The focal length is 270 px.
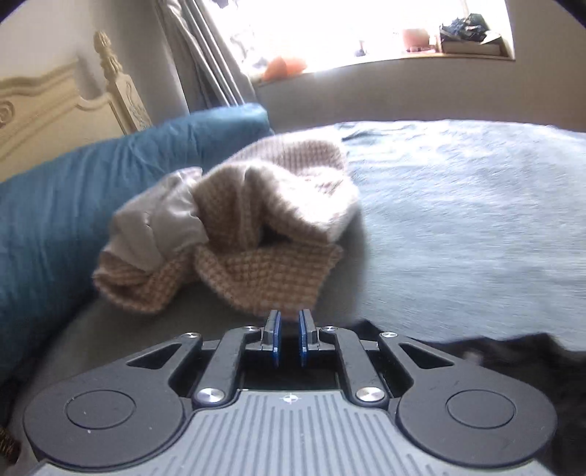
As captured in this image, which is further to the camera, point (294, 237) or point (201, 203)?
point (201, 203)

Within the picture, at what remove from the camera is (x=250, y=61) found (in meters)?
1.368

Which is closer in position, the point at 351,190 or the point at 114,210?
the point at 351,190

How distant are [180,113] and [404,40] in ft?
4.339

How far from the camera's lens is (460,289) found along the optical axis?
0.230 m

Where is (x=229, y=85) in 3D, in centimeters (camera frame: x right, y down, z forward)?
(-31.4, -83.1, 115.9)

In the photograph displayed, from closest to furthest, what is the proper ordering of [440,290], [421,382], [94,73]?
[421,382] → [440,290] → [94,73]

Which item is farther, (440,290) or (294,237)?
(294,237)

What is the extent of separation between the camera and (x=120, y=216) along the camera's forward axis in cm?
33.3

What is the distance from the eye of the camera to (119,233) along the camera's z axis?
334 mm

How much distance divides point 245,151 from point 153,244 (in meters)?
0.293

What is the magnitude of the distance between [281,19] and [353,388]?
2238 mm

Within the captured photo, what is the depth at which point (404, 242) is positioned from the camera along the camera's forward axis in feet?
0.990

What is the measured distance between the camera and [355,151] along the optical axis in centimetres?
54.4

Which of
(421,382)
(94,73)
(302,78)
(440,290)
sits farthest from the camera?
(302,78)

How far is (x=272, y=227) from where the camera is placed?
324mm

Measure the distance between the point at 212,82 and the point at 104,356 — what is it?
4.080ft

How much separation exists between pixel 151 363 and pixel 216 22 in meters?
1.583

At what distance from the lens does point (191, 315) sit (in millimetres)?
323

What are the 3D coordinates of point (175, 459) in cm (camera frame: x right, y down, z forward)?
(-2.2, 4.0, 3.7)

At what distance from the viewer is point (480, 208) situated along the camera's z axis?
0.981ft

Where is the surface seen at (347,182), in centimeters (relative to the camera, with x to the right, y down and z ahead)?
(7.4, -9.2, 35.0)

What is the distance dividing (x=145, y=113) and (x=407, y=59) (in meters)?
1.225
